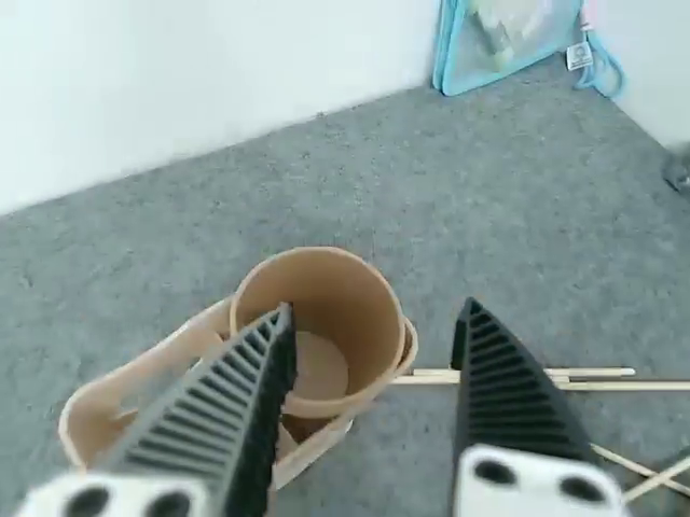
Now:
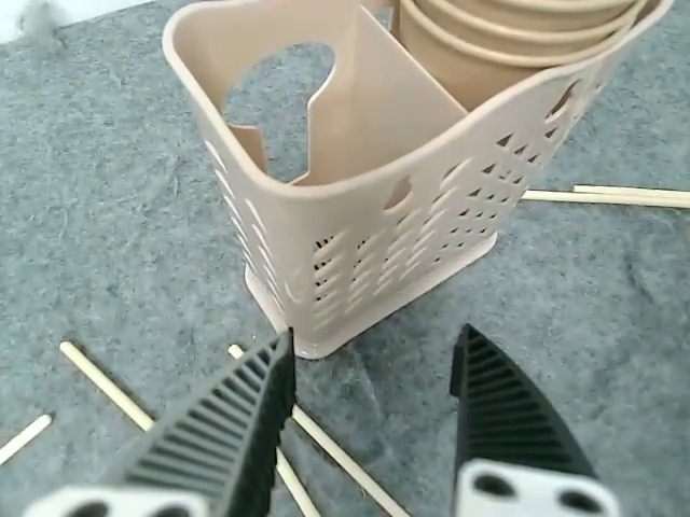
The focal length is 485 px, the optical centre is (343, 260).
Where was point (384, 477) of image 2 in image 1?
out of view
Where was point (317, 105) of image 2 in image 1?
hidden
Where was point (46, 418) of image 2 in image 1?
out of view
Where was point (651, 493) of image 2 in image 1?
out of view
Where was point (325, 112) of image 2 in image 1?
hidden
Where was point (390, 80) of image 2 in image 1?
hidden
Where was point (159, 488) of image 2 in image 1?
on the gripper
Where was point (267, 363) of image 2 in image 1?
on the gripper
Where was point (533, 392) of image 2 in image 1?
on the gripper
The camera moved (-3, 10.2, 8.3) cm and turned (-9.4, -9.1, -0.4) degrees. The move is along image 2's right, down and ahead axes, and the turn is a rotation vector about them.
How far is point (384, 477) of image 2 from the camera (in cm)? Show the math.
In image 1: out of view, so can't triangulate
Depth ≈ 22.5 cm
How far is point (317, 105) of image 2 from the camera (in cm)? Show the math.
In image 1: hidden, so can't triangulate
Depth ≈ 19.9 cm
